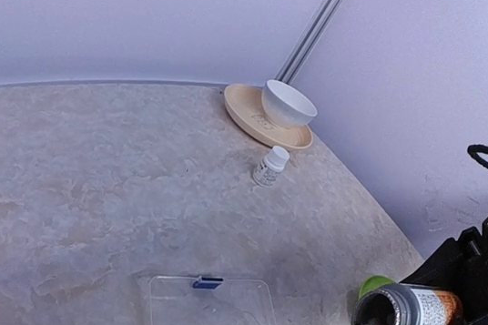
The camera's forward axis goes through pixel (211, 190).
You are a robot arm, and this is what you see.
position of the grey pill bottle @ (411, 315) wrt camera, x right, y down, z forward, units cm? (13.0, 8.1, 17.0)
